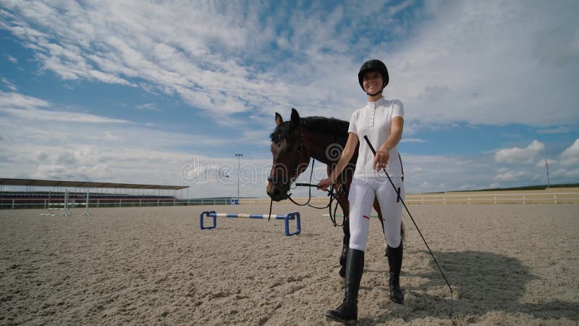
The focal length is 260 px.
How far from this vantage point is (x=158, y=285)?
311 centimetres

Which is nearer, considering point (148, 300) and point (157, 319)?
point (157, 319)

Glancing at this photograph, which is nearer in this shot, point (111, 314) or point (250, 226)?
point (111, 314)

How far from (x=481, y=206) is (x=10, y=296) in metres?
24.4

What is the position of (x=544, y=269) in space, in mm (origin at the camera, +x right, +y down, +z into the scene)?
(3395, 1421, 3486)

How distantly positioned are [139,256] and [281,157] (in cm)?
351

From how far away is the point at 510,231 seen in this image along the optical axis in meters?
6.72

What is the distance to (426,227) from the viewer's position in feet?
26.8

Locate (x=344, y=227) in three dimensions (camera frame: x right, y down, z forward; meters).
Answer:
(0.69, 0.81, 3.26)

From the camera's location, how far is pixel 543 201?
68.3 feet

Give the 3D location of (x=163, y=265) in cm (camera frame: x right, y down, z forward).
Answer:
(-191, 155, 396)

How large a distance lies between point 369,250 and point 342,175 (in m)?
2.50

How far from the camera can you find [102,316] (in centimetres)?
235

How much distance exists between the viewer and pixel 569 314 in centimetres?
223

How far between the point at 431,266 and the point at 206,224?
26.3ft

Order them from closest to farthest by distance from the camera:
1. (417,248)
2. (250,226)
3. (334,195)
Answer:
1. (334,195)
2. (417,248)
3. (250,226)

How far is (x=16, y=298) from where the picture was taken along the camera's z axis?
2779 millimetres

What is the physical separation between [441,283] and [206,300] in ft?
8.64

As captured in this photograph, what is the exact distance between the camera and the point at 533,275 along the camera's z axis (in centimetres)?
326

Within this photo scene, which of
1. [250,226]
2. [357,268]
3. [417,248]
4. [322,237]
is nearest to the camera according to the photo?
[357,268]

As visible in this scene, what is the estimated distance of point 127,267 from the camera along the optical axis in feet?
12.7

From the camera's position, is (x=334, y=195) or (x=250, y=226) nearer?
(x=334, y=195)

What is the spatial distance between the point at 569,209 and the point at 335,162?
1743 cm
